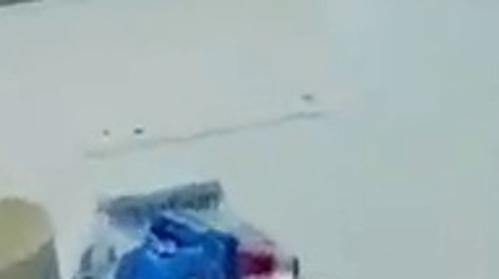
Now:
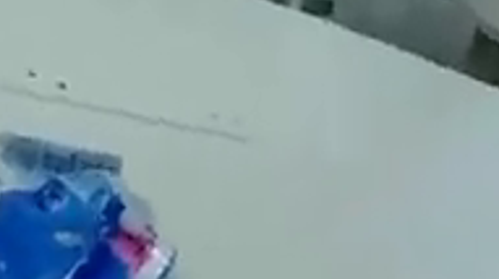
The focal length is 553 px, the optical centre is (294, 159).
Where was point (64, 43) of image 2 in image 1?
[123, 90]
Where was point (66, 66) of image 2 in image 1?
[135, 110]
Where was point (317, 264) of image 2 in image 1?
[434, 210]
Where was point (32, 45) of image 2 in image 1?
[95, 105]
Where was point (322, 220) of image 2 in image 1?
[425, 164]
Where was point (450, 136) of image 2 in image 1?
out of view
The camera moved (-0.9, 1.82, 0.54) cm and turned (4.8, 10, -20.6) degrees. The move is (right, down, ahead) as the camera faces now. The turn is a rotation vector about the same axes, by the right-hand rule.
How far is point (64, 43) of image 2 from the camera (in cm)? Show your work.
Same point in image 1: (123, 90)
Lens distortion: too large to triangulate
Depth ~ 58.8 cm
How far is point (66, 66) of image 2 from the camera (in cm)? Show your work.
Same point in image 1: (135, 110)
Lens distortion: too large to triangulate
Depth ~ 54.7 cm
